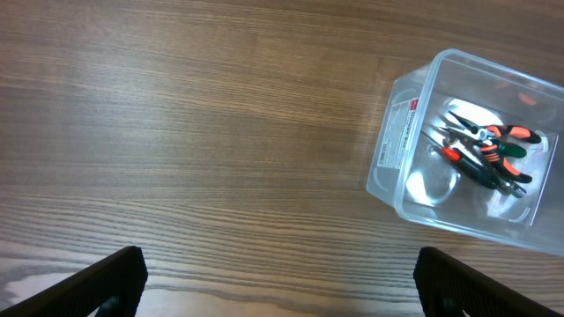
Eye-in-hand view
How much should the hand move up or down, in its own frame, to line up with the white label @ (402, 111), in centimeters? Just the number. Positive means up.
-2.2
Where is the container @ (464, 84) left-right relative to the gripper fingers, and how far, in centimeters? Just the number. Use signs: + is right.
25.0
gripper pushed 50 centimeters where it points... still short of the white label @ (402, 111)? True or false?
false
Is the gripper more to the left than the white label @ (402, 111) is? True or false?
true
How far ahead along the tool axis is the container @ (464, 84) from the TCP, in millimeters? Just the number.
324
